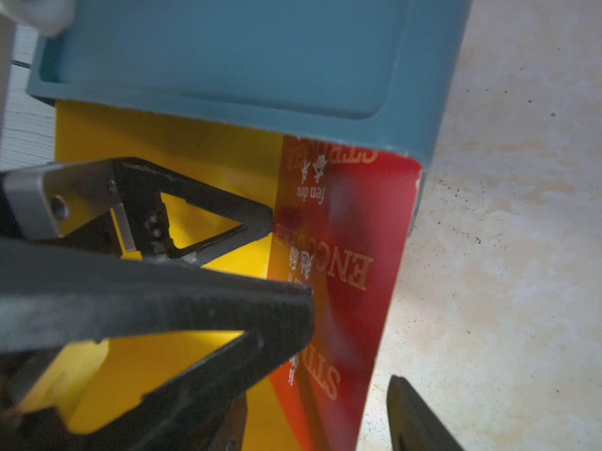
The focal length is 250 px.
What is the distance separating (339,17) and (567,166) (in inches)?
10.54

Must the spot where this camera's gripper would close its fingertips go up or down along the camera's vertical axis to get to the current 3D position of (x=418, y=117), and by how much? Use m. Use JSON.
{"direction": "up", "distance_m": 0.081}

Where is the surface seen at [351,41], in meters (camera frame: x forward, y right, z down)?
(0.076, 0.015, -0.051)

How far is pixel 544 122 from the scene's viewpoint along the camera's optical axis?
0.738 ft

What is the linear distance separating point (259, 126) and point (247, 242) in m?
0.083

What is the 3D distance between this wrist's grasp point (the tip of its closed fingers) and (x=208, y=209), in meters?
0.098

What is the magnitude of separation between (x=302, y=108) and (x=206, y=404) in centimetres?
8.0

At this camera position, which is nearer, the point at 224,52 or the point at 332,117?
the point at 332,117

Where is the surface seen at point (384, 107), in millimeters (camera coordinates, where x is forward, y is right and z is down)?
(67, 22, -29)

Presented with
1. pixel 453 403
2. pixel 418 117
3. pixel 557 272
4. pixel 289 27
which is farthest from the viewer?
pixel 453 403

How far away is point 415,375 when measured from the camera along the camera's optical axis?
0.248m

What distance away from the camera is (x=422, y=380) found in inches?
9.66

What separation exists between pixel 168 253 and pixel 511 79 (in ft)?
1.081

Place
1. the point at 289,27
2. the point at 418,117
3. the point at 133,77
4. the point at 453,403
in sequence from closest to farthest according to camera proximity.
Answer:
the point at 418,117
the point at 289,27
the point at 133,77
the point at 453,403

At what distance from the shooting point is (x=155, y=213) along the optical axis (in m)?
0.132

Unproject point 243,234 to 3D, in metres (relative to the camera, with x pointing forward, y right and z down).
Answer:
(0.151, -0.033, 0.005)

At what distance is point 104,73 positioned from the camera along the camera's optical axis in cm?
11.8

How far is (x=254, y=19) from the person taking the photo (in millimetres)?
91

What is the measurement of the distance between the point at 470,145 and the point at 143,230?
0.287m

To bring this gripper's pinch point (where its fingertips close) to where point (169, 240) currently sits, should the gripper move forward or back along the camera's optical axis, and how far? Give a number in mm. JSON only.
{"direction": "forward", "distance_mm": 49}

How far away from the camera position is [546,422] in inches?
7.96

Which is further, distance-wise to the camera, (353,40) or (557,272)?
(557,272)

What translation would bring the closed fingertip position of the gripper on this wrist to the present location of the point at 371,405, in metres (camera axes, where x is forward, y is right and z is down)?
(0.170, 0.069, 0.128)

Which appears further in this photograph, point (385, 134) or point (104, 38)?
point (104, 38)

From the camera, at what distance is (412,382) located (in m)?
0.249

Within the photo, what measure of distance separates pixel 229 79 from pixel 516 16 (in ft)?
1.040

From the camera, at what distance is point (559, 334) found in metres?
0.205
